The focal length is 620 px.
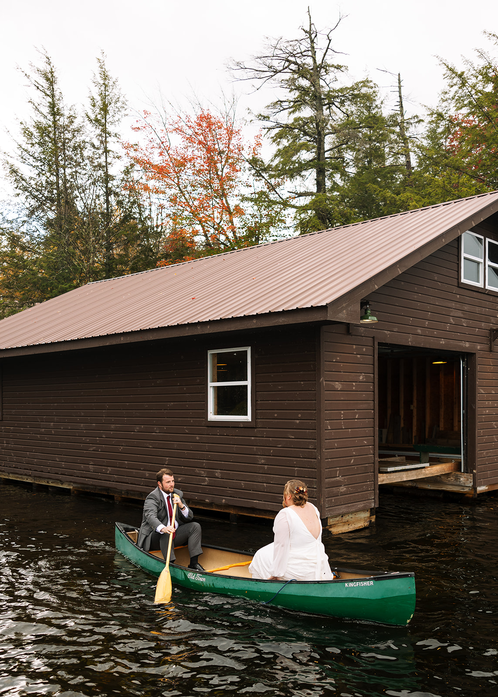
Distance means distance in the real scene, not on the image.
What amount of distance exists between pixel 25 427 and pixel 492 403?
37.5 feet

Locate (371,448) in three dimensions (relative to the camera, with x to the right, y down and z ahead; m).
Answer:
(2.09, 1.70, 10.62)

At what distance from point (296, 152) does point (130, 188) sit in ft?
31.4

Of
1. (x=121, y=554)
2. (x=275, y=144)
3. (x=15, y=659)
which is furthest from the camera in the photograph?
(x=275, y=144)

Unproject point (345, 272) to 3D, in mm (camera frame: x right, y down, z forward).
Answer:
(1577, -1233, 10188)

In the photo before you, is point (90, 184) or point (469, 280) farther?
point (90, 184)

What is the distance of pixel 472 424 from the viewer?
42.8ft

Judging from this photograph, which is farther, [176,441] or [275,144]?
[275,144]

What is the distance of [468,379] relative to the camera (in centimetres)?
1332

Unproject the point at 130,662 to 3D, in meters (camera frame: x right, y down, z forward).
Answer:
(-1.00, 2.67, 5.31)

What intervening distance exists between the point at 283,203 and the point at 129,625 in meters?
25.3

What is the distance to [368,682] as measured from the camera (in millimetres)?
4938

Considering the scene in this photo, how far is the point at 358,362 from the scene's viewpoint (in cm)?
1046

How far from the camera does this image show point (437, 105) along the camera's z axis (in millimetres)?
29953

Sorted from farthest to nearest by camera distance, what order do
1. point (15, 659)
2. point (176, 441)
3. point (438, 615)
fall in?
1. point (176, 441)
2. point (438, 615)
3. point (15, 659)

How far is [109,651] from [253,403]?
5480 mm

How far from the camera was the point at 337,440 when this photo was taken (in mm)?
9883

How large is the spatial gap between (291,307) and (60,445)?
8.35 meters

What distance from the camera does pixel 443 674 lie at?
509 cm

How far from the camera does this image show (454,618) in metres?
6.33

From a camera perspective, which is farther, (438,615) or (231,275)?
(231,275)

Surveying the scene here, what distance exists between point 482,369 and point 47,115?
97.6 feet

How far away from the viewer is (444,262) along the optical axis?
12547 millimetres
